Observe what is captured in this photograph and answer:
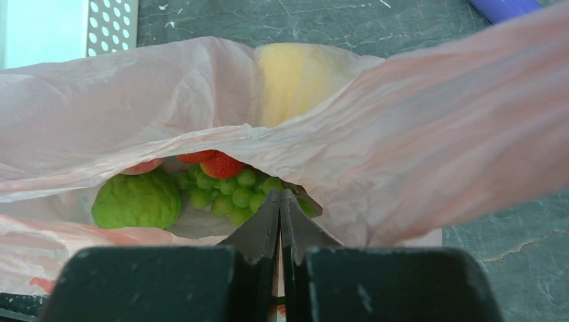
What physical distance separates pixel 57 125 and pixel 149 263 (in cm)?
19.2

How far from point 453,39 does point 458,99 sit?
0.131m

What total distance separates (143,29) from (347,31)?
234mm

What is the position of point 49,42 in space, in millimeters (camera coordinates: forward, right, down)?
(347, -282, -145)

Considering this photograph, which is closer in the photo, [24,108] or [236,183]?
[24,108]

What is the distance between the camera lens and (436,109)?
19.5 centimetres

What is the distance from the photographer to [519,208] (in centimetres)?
26.7

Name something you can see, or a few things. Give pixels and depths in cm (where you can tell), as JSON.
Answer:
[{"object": "yellow fruit", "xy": [302, 74]}, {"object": "red berry", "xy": [218, 164], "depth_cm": 25.4}, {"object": "bumpy green fruit", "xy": [137, 199], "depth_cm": 23.7}]

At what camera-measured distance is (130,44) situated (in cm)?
31.9

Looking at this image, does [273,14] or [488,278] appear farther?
[273,14]

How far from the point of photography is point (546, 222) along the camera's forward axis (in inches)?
10.36

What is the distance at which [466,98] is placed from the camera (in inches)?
7.78

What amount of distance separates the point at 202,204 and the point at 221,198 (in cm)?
2.0

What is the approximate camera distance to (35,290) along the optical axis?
17.4cm

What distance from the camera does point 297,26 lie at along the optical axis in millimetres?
310

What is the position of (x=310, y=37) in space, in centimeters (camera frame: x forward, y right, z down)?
(30.8, 2.9, -13.3)

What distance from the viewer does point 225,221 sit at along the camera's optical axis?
0.280 meters

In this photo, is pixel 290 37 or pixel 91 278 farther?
pixel 290 37
